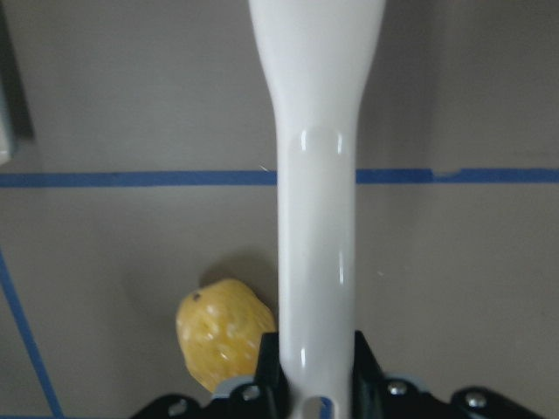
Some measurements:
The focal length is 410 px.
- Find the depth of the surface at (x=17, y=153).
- around 0.250 m
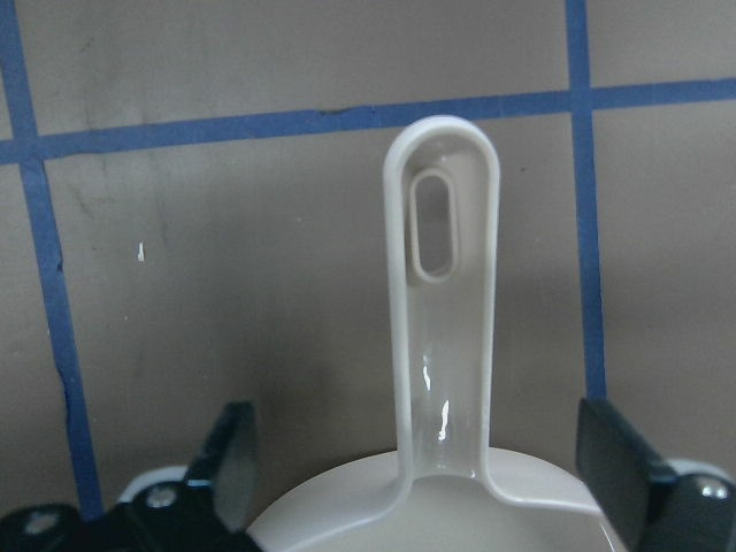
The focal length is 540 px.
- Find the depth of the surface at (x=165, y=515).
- around 0.090 m
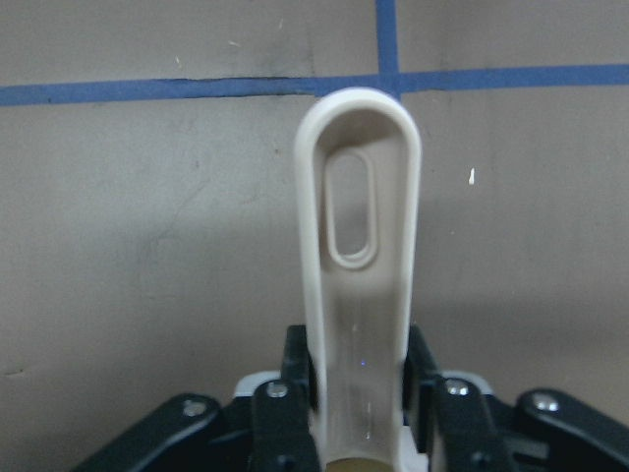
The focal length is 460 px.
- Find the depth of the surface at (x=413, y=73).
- around 0.228 m
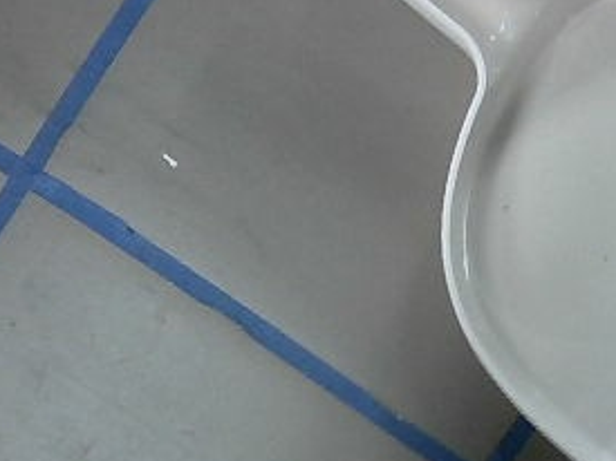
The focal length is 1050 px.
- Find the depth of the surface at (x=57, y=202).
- around 0.467 m
